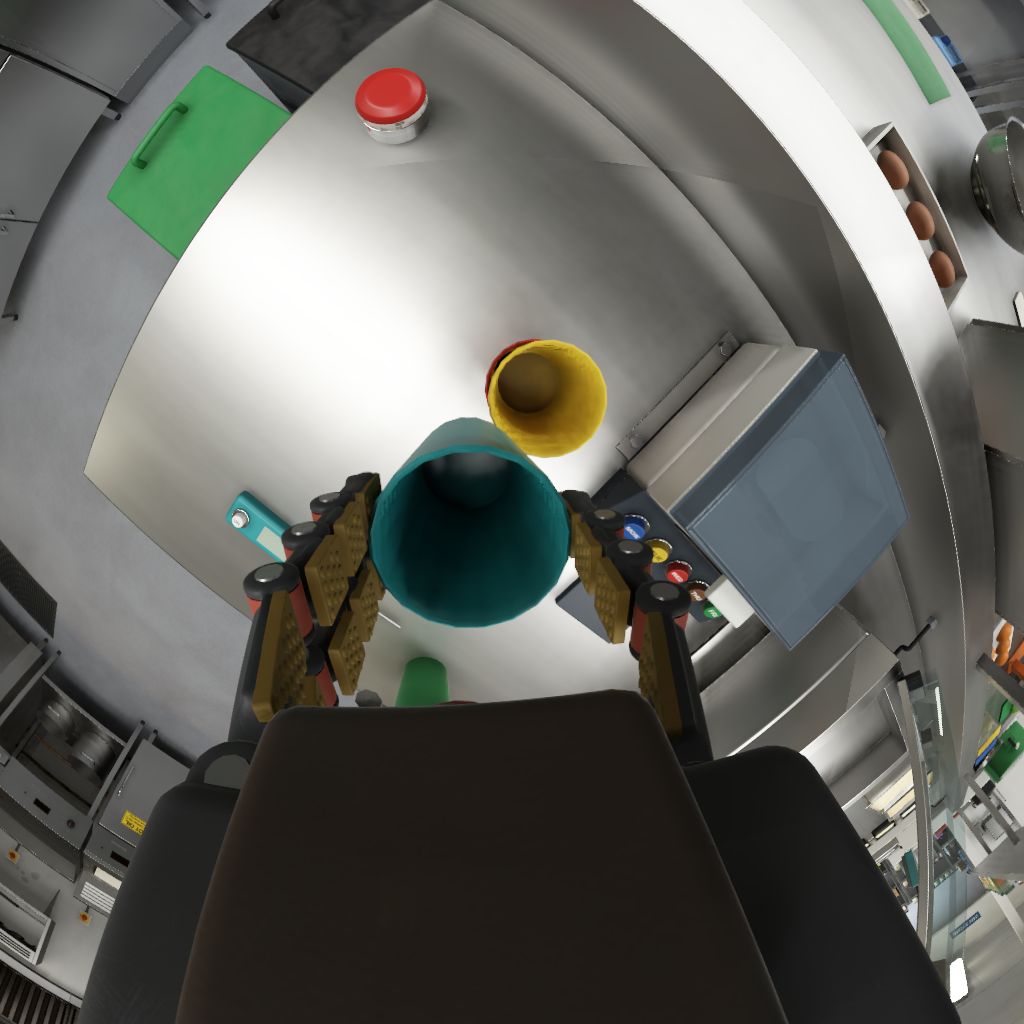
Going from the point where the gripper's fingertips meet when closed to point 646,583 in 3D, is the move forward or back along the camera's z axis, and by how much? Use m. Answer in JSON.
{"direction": "back", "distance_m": 0.053}

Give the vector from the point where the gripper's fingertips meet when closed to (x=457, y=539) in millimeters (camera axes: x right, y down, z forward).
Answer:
(-13, 5, 60)

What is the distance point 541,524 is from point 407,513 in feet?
0.205

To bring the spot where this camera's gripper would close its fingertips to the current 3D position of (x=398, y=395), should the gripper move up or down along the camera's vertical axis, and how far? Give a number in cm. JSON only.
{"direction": "up", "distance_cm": 12.0}

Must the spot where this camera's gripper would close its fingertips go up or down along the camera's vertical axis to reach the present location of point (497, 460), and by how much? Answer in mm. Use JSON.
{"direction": "up", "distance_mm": 38}

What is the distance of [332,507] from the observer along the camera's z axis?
0.140 m

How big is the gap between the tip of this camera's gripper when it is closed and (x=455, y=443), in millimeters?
37

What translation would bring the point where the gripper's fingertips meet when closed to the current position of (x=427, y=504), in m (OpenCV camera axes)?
(-0.030, -0.013, 0.070)

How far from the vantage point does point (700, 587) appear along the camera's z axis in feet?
1.501

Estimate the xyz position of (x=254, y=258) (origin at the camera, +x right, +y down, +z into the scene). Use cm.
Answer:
(-25.0, -24.7, 34.1)

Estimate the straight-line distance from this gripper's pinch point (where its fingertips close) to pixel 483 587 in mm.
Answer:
35

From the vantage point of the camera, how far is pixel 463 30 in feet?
0.864

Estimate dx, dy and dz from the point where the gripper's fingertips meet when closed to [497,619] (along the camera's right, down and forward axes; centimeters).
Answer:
(1.0, 3.3, 0.6)

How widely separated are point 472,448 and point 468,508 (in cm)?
11.5

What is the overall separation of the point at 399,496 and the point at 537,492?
0.061 m

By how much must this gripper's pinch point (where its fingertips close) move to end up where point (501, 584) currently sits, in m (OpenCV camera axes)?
(0.011, 0.022, 0.024)

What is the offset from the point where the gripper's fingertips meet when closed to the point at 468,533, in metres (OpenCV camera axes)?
(-0.007, 0.002, 0.067)

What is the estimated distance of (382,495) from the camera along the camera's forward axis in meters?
0.149

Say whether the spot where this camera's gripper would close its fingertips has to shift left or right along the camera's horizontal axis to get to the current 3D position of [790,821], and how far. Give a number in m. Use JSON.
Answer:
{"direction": "right", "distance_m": 0.046}

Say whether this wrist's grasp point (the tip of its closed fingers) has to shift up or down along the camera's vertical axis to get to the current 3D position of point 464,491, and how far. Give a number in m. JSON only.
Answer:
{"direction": "up", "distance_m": 0.021}
